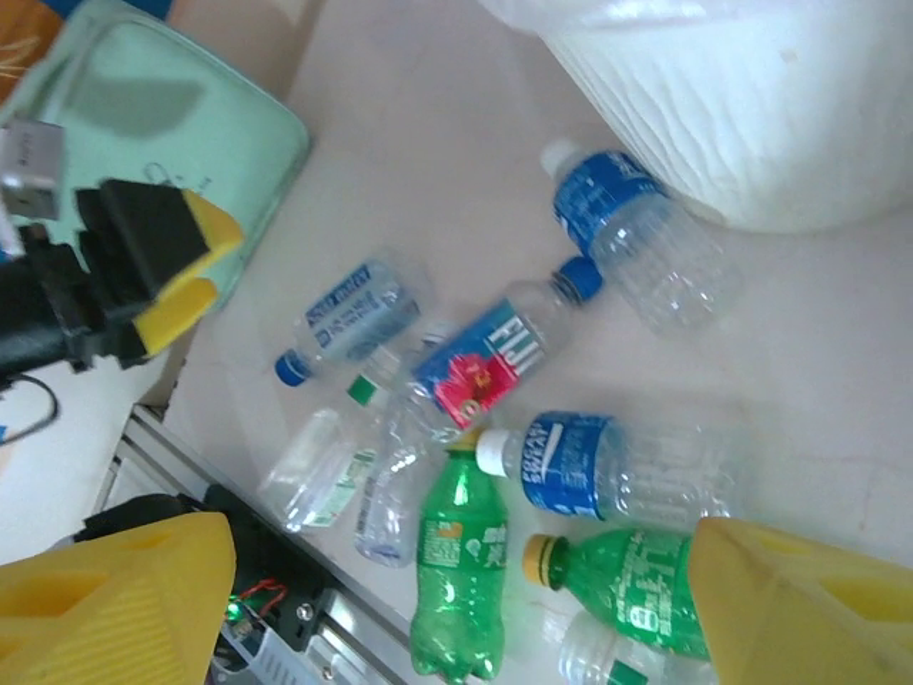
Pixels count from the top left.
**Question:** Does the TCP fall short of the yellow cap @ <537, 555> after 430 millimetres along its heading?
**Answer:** no

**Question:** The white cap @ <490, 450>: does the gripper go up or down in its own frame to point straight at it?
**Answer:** down

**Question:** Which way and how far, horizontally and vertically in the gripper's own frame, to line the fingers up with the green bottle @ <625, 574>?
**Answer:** right by 8.7 centimetres, then down by 16.8 centimetres

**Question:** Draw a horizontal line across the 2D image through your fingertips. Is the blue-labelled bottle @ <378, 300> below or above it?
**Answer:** above

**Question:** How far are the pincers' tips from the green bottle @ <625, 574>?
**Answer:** 23.5 centimetres

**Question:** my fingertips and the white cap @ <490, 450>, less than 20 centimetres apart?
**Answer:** no

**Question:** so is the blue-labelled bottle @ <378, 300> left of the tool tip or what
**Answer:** yes

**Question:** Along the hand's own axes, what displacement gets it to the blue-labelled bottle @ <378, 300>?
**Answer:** left by 6.4 centimetres, then down by 9.8 centimetres, then forward by 34.4 centimetres

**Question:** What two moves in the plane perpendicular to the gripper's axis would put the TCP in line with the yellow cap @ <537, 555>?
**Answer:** right by 4.7 centimetres, then down by 19.4 centimetres

